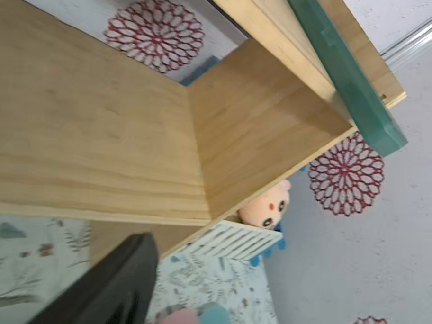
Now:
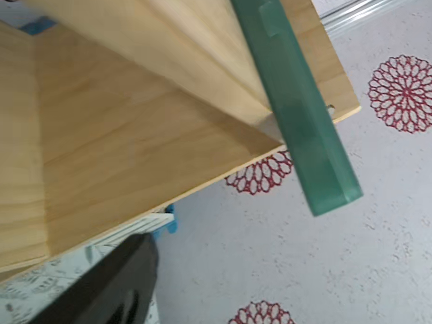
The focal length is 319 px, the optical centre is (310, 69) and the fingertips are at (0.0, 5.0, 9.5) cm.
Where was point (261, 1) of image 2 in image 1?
[322, 28]
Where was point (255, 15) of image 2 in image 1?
[319, 36]
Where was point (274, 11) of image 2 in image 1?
[330, 32]
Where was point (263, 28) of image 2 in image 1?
[324, 42]
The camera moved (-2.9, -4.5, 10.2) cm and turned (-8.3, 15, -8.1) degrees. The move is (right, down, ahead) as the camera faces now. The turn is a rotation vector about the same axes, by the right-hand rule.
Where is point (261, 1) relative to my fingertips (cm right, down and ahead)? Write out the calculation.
Same point in image 1: (322, 28)
Lens distortion: small
Without the rotation = (322, 28) rotated by (8.3, -15, 8.1) degrees = (246, -26)
Shift in y = -26 - 1 = -27 px
Pixels from centre = -26 - 69 = -95 px
Depth = (focal length * move down - pixels from centre * move ahead) / shift = (319 * (-4.5) - (-95) * 10.2) / (-27) = (-1435.5 - (-969)) / (-27) = -466.5 / (-27) = 17.3 cm
Right of the camera: about -2.7 cm
Down from the camera: about -3.5 cm
From the fingertips = (right, down, depth) - fingertips = (-2.7, -3.5, 17.3) - (0.0, 5.0, 9.5) = (-2.7, -8.5, 7.8) cm
Between the fingers? no
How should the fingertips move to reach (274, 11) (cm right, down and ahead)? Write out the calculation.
Same point in image 1: (330, 32)
Lens distortion: small
Without the rotation = (330, 32) rotated by (8.3, -15, 8.1) degrees = (254, -20)
Shift in y = -20 - 11 = -31 px
Pixels from centre = -20 - 69 = -89 px
Depth = (focal length * move down - pixels from centre * move ahead) / shift = (319 * (-4.5) - (-89) * 10.2) / (-31) = (-1435.5 - (-907.8)) / (-31) = -527.7 / (-31) = 17.0 cm
Right of the camera: about -1.9 cm
Down from the camera: about -2.9 cm
From the fingertips = (right, down, depth) - fingertips = (-1.9, -2.9, 17.0) - (0.0, 5.0, 9.5) = (-1.9, -7.9, 7.5) cm
Between the fingers? no
